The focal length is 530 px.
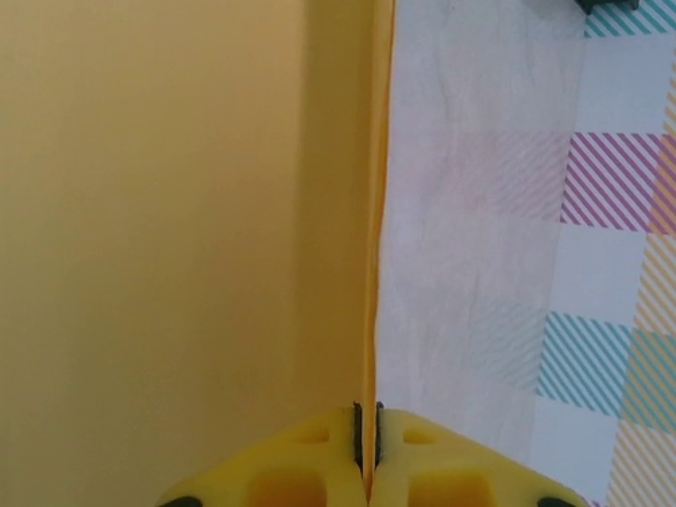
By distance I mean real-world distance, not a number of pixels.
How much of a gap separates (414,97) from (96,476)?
0.707 feet

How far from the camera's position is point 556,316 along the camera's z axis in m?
0.52

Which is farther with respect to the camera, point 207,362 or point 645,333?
point 645,333

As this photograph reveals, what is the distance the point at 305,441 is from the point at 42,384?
0.10m

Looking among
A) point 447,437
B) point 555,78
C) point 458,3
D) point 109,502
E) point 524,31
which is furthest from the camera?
point 555,78

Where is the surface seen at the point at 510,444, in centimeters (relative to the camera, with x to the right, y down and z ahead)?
(16.1, 17.8, 49.0)

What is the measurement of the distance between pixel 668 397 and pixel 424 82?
0.38m

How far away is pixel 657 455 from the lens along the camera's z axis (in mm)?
469

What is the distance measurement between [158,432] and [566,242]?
1.444 ft

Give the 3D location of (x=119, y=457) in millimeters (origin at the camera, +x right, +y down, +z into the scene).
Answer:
(-67, 63, 165)

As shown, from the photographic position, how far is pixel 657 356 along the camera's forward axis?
0.46 meters

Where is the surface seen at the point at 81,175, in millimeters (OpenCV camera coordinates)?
(-69, -21, 145)

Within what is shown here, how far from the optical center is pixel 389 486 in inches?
2.61

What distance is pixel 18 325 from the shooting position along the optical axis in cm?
13.9

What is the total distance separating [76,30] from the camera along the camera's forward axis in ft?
0.45

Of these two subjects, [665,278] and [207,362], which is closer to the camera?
[207,362]

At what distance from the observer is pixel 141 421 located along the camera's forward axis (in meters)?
0.17

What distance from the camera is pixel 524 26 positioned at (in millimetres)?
370

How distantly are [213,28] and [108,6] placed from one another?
0.109ft

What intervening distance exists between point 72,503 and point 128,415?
27mm

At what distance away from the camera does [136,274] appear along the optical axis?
0.16 m

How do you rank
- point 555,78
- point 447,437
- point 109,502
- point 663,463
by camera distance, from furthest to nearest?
point 663,463
point 555,78
point 109,502
point 447,437
